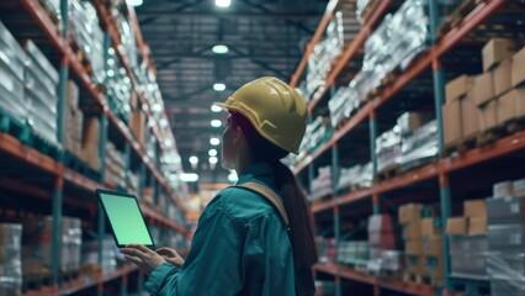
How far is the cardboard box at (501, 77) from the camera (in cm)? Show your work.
Edges: (502, 61), (502, 93)
True size ≈ 20.2 cm
Apparent size = 93 − 61 = 32 px
Focal length ≈ 610 px
Depth = focal length × true size ÷ apparent size = 610 × 20.2 ÷ 32 = 385.1 cm
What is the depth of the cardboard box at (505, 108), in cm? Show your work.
Edges: (514, 89), (498, 123)
True size ≈ 22.7 cm
Apparent size = √((514 − 498)² + (123 − 89)²) = 38 px
Depth = focal length × true size ÷ apparent size = 610 × 22.7 ÷ 38 = 364.4 cm
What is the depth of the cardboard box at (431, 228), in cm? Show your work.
Edges: (420, 228), (440, 228)
True size ≈ 17.3 cm
Apparent size = 440 − 420 = 20 px
Depth = focal length × true size ÷ apparent size = 610 × 17.3 ÷ 20 = 527.6 cm
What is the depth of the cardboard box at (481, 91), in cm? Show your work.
Edges: (482, 73), (482, 104)
True size ≈ 20.6 cm
Apparent size = 104 − 73 = 31 px
Depth = focal length × true size ÷ apparent size = 610 × 20.6 ÷ 31 = 405.4 cm
